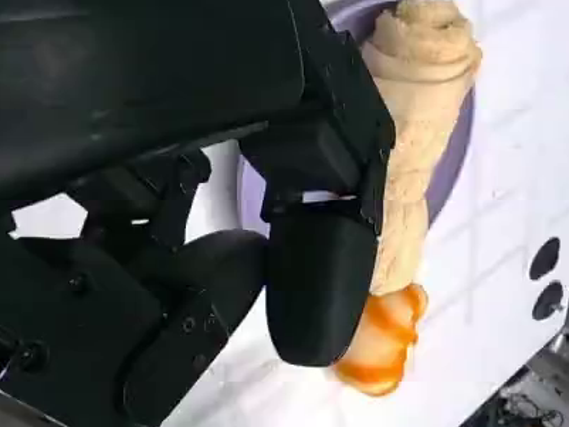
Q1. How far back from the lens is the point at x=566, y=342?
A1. 2456 millimetres.

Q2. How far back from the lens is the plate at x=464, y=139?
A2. 410 millimetres.

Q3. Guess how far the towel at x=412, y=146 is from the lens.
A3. 320 millimetres.

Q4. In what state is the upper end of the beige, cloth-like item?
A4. Rolled or coiled up

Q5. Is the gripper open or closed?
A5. The gripper appears to be closed or nearly closed, as its fingers are close together.

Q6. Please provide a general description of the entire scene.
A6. A black robotic gripper occupies the left and centre of the view, above a white surface marked with lines. Behind it are a purple round dish, a beige cloth-like item and an orange-and-white object. Two dark oval shapes are visible at the right, and a cluttered area lies beyond the surface in the lower right corner.

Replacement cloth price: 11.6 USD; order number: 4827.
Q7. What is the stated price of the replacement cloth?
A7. The stated price of the replacement cloth is 11.6 USD.

